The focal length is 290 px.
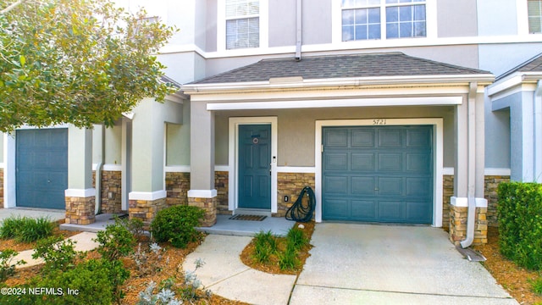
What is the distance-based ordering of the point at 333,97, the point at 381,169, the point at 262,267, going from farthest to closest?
the point at 381,169
the point at 333,97
the point at 262,267

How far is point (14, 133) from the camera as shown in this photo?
8.94m

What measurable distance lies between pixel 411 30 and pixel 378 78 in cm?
279

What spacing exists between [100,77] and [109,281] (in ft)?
7.40

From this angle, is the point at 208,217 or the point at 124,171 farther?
the point at 124,171

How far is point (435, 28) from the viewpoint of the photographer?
22.9 feet

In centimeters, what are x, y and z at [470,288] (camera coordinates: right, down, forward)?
(274, 186, 394)

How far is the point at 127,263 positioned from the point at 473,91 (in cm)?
672

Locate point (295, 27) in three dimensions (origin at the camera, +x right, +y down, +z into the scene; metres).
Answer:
(0.64, -3.31, 7.61)

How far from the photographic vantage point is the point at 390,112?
6852 millimetres

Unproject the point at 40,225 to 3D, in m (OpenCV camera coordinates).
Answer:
(-4.86, 1.54, 6.05)

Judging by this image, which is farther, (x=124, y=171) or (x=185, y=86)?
(x=124, y=171)

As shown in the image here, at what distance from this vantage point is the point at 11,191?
8891mm

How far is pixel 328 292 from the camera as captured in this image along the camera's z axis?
12.6ft

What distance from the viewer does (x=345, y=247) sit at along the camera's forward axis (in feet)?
17.9

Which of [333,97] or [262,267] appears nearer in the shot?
[262,267]

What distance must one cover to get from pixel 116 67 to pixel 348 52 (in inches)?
223

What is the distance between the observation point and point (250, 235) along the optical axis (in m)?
5.99

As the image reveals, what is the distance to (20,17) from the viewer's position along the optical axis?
305 cm

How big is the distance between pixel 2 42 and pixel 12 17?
0.56 metres

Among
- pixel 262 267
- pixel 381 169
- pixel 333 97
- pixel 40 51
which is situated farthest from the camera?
pixel 381 169

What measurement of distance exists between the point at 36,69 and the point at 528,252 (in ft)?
22.3

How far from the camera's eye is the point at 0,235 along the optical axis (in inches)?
239
